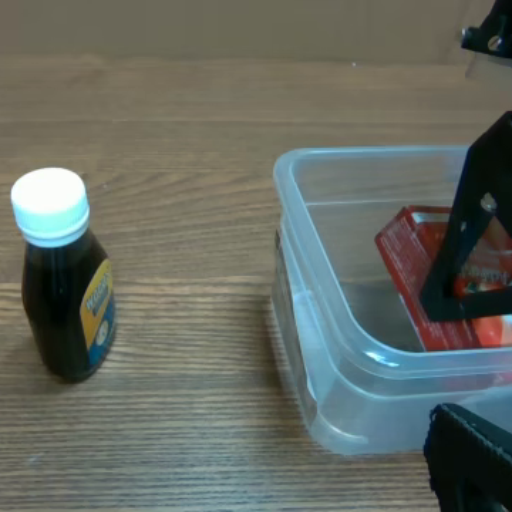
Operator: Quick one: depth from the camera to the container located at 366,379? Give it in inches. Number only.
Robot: 6.5
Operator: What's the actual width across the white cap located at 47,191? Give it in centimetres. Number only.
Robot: 2.8
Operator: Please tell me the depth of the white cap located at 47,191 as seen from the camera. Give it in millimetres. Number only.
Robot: 185
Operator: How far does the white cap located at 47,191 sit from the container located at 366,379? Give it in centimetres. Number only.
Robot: 14.1
